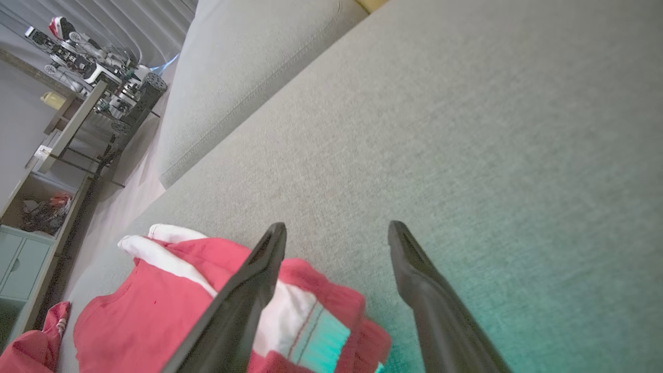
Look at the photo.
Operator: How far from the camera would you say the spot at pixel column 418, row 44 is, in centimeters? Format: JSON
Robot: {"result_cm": 20.8}
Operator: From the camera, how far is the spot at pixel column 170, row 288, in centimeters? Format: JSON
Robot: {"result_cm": 19.3}
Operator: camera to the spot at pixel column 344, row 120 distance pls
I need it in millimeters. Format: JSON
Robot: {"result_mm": 208}
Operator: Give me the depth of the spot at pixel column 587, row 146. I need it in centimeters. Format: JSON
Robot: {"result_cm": 11.4}
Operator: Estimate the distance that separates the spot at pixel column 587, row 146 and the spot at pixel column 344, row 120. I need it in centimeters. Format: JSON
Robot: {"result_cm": 14.7}
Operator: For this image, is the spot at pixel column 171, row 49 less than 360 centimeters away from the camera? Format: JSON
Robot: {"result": true}
